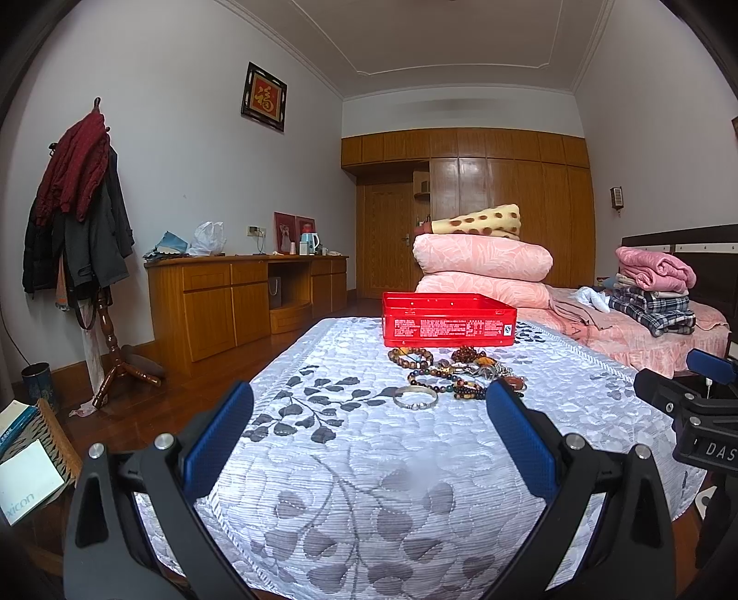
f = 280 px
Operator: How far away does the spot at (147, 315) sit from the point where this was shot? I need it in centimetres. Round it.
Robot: 146 cm
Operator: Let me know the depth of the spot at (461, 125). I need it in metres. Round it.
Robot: 3.28 m
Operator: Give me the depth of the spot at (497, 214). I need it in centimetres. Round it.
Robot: 120 cm
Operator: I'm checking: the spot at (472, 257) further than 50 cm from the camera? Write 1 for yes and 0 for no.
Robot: 1
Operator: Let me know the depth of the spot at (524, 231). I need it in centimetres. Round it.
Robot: 321 cm
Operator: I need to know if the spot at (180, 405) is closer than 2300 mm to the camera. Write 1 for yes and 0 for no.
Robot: 1
